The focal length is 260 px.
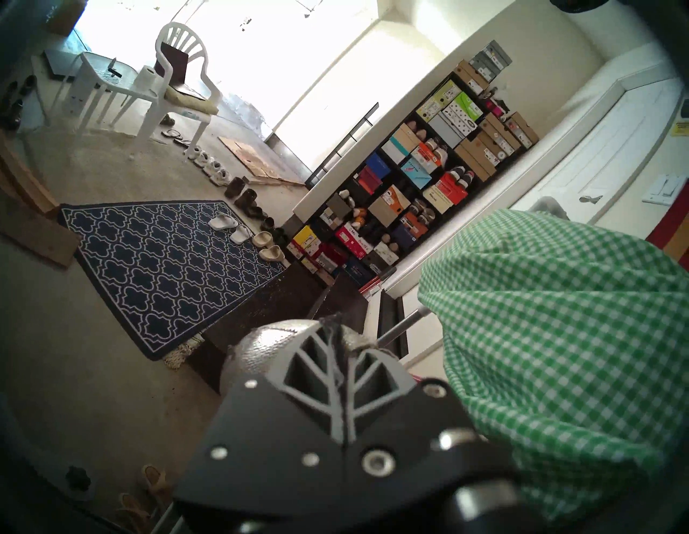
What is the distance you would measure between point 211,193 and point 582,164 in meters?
2.262

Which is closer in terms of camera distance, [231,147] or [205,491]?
[205,491]

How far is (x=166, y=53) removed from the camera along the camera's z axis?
1327mm

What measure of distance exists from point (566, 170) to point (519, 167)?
352 mm

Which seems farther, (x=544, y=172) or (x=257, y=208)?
(x=257, y=208)

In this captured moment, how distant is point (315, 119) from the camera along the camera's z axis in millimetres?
4149

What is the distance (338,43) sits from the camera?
152.39 inches

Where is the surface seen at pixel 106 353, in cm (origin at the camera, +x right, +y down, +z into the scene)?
(-72.5, 28.9, 68.7)

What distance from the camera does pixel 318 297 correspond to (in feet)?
5.296

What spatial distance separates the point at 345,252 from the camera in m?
1.960

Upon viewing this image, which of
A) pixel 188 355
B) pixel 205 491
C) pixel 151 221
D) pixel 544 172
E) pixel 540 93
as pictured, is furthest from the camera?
pixel 540 93

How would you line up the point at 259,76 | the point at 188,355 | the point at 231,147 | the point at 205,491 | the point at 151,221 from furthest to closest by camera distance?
the point at 259,76, the point at 231,147, the point at 151,221, the point at 188,355, the point at 205,491

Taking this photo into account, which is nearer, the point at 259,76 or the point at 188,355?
the point at 188,355

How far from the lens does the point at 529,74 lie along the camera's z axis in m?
1.605

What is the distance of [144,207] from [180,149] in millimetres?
981

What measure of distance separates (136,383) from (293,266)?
1.077 m

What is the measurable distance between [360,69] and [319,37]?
3.079ft

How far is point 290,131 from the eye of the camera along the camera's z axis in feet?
13.909

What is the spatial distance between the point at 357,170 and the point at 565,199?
4.180 feet

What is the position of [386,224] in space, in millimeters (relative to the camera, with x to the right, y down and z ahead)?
(324, -263, 1863)

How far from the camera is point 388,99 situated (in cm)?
387.9

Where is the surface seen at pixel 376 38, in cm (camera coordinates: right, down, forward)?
(57.7, -359.1, 377.7)

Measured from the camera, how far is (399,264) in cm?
189.2
